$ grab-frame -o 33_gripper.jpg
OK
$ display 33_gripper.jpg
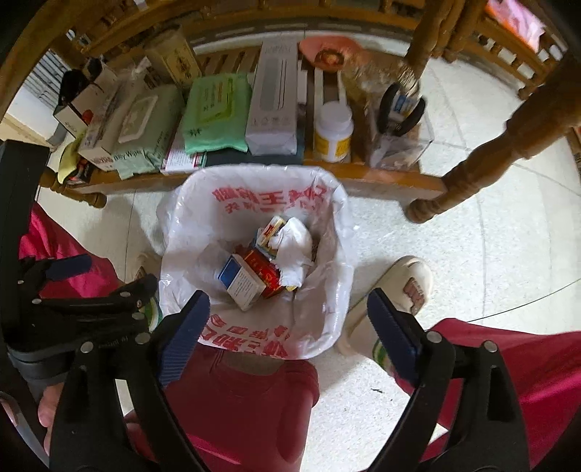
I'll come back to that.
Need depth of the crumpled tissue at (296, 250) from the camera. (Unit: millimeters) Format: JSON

{"result_mm": 363}

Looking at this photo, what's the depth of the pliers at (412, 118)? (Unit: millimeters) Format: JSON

{"result_mm": 233}

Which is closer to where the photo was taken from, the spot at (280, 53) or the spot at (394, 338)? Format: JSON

{"result": "spot at (394, 338)"}

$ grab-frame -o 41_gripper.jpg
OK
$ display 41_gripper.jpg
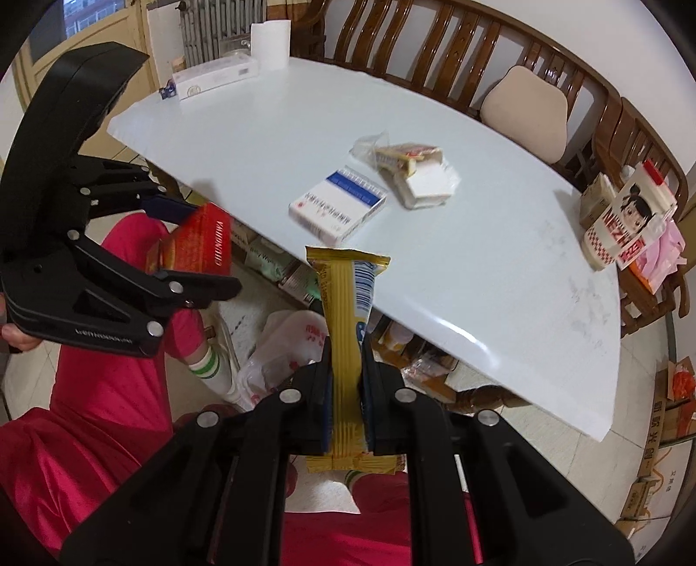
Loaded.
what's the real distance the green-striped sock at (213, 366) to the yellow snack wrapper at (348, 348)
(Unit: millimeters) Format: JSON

{"result_mm": 531}

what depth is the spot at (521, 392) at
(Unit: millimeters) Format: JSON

{"result_mm": 197}

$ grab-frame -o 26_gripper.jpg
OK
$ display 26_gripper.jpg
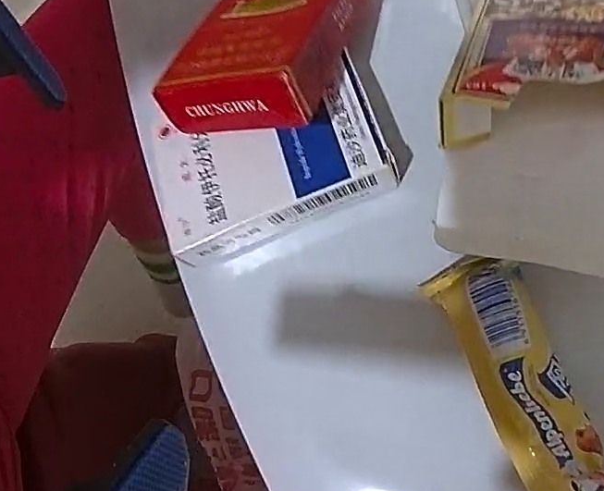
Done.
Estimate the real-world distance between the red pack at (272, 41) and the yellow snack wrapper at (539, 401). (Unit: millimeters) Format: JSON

{"result_mm": 138}

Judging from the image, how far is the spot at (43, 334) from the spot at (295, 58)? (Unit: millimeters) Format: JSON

{"result_mm": 369}

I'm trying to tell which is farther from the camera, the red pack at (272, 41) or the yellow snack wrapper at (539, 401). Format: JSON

{"result": "red pack"}

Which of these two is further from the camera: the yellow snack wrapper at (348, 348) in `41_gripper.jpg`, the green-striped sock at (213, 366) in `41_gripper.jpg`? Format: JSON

{"result": "green-striped sock"}

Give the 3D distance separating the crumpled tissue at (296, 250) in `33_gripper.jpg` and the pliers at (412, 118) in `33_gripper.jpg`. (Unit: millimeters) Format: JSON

{"result_mm": 267}

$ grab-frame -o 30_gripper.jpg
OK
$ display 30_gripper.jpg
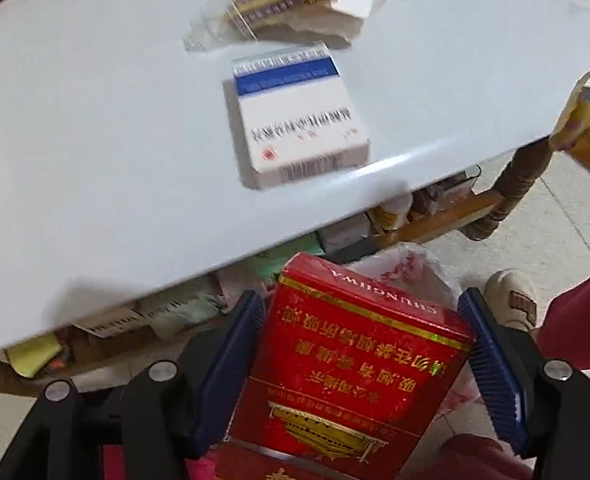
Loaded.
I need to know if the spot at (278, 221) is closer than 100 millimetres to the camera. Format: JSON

{"result": false}

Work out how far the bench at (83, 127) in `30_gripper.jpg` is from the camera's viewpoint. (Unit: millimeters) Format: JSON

{"result_mm": 228}

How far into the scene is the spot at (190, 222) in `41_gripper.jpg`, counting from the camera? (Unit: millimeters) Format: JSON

{"result_mm": 153}

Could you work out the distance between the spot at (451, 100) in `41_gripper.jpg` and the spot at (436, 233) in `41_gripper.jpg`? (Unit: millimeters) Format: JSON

{"result_mm": 1147}

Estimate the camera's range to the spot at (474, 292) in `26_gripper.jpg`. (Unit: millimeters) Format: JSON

{"result_mm": 159}

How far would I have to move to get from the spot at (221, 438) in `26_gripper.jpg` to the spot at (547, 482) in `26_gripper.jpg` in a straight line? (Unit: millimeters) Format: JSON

{"result_mm": 432}

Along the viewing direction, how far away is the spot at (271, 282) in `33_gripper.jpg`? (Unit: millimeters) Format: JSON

{"result_mm": 394}

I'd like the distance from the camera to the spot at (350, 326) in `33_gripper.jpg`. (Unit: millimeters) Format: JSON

{"result_mm": 395}

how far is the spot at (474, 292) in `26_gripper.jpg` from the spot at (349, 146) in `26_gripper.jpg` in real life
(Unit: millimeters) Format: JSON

{"result_mm": 65}

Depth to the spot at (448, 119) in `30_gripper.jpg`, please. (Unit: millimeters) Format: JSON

{"result_mm": 211}

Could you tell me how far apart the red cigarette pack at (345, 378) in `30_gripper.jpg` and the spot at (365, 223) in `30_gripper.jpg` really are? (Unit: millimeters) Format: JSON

{"result_mm": 396}

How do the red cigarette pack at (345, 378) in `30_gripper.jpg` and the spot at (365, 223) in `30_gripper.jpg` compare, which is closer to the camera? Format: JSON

{"result": "red cigarette pack at (345, 378) in `30_gripper.jpg`"}

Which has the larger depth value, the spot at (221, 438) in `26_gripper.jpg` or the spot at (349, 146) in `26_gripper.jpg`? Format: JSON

{"result": "spot at (221, 438) in `26_gripper.jpg`"}

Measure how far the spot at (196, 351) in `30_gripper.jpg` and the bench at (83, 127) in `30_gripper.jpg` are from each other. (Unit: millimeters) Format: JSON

{"result_mm": 209}

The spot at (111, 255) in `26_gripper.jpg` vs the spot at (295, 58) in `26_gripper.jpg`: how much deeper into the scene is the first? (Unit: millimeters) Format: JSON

{"result_mm": 691}

